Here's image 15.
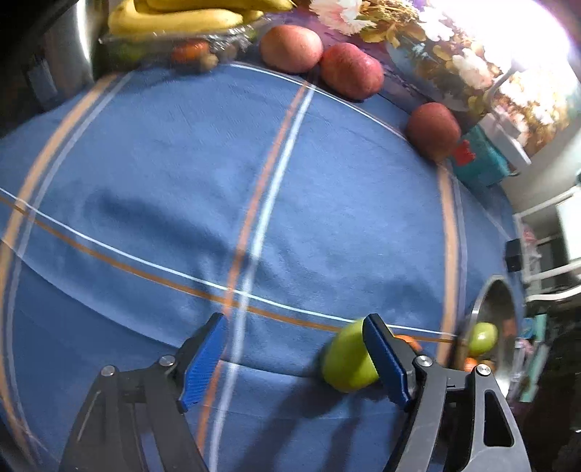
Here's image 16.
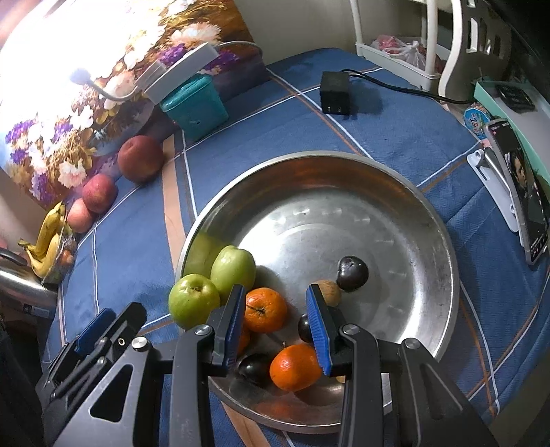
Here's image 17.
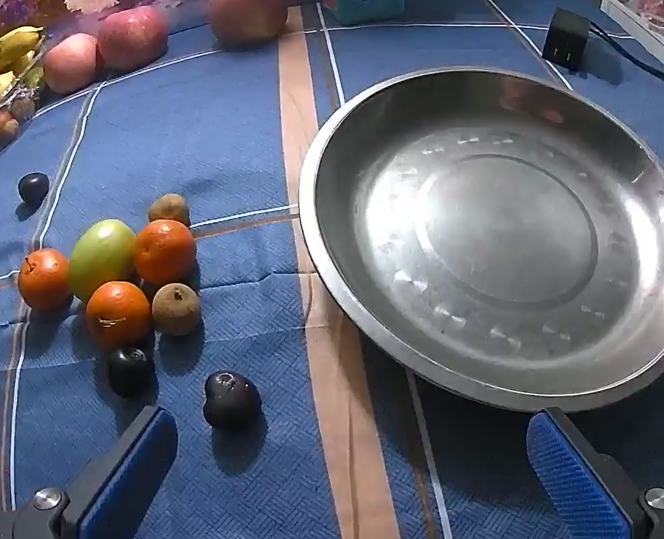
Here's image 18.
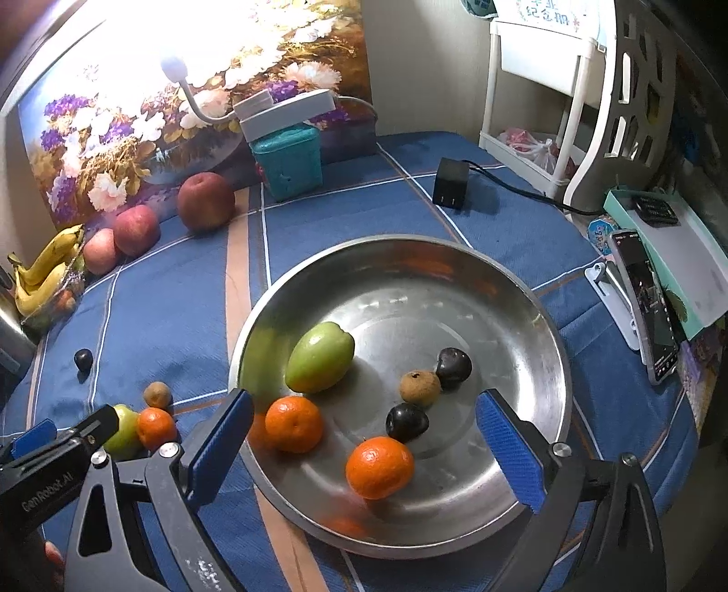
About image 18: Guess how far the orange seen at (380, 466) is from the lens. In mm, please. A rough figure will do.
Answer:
131 millimeters
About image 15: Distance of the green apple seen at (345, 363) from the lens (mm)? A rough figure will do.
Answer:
112 millimeters
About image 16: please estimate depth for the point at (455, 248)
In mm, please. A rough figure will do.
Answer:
143 millimeters
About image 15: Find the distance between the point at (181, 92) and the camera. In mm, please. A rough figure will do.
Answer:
146 millimeters
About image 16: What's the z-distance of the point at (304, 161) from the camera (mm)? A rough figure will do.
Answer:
184 millimeters
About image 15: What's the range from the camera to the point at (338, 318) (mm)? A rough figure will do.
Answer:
149 millimeters
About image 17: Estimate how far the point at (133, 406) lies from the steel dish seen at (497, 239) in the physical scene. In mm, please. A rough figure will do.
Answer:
218 millimeters
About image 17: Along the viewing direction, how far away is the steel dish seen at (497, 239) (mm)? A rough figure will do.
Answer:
222 millimeters
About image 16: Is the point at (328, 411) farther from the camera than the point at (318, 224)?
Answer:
no
